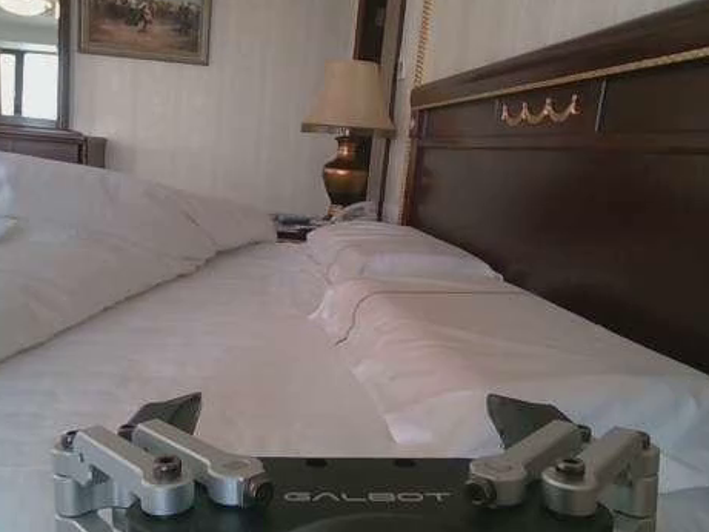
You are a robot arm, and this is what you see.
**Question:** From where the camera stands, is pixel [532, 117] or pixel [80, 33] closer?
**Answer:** pixel [532, 117]

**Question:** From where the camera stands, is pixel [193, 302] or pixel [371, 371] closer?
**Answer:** pixel [371, 371]

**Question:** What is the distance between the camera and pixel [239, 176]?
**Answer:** 3.93 meters

